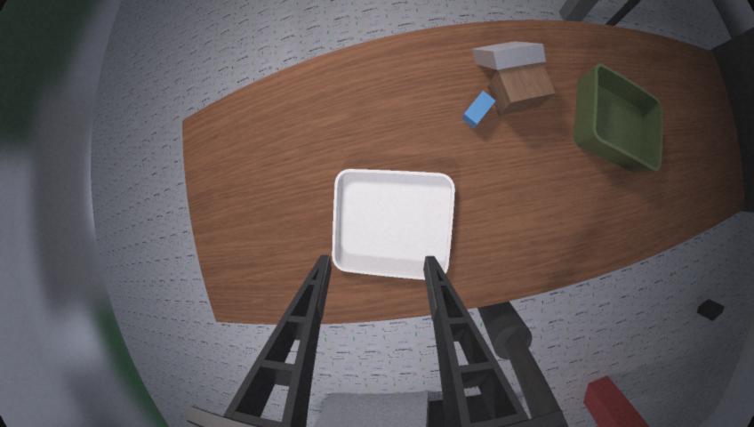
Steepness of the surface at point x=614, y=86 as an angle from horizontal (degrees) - 90 deg
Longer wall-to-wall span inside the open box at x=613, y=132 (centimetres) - 20.1 centimetres
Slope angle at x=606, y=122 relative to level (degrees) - 0 deg
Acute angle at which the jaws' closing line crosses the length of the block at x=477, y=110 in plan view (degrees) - 51 deg
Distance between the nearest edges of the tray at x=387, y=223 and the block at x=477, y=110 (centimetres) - 11.2 centimetres
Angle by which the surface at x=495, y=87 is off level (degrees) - 90 deg
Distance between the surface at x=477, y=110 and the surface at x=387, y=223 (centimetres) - 27.9 centimetres
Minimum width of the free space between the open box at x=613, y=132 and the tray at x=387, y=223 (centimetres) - 29.2 centimetres
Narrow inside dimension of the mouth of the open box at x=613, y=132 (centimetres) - 16.0 centimetres
